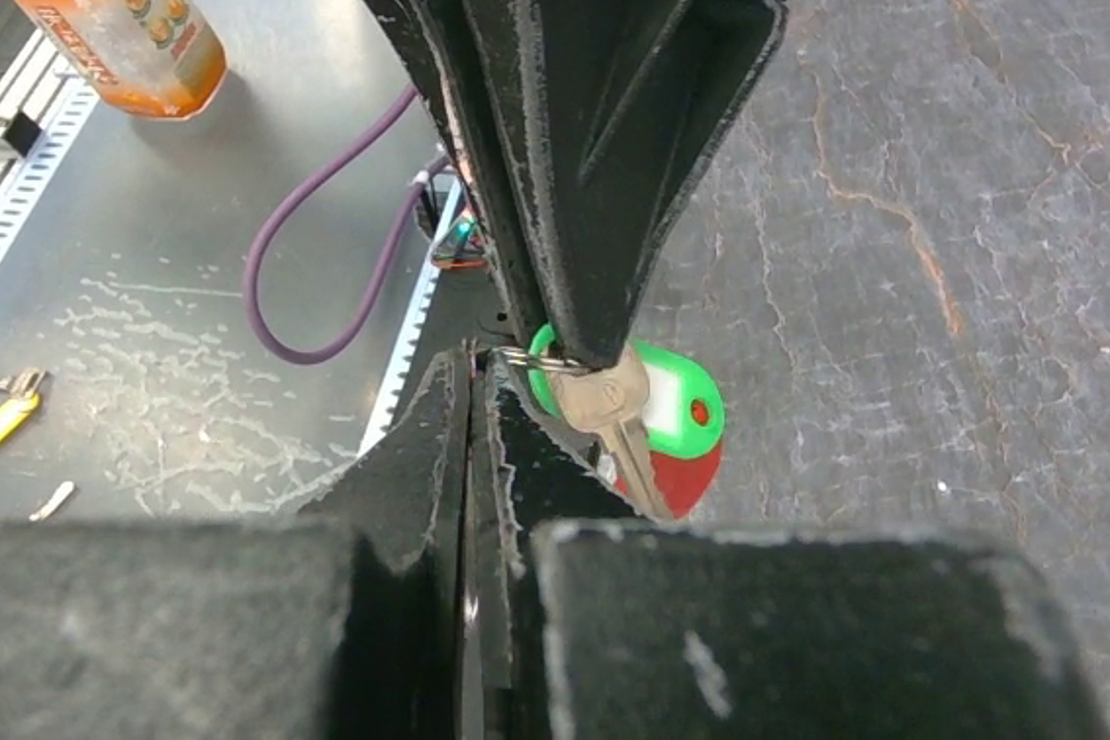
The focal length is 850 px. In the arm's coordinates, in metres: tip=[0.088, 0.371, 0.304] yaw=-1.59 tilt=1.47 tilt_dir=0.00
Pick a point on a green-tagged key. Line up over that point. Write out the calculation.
Green-tagged key: pixel (643, 398)
Where the gripper would land: (621, 647)
Error right in the picture ≈ 0.028 m
Error up in the picture ≈ 0.008 m
Picture right, in the arm's axes = (cos(yaw), sin(yaw)) = (cos(-1.59), sin(-1.59)) = (-0.019, -1.000)
Picture up, in the arm's axes = (-sin(yaw), cos(yaw)) = (1.000, -0.019)
Move = error right × picture right + error up × picture up = 0.028 × (-0.019, -1.000) + 0.008 × (1.000, -0.019) = (0.007, -0.028) m
New position = tip + move = (0.088, 0.371) + (0.007, -0.028) = (0.095, 0.343) m
Length of the move = √(0.007² + (-0.028)²) = 0.029 m
Lined up before moving (within 0.02 m)? 0.029 ≥ 0.02, so no
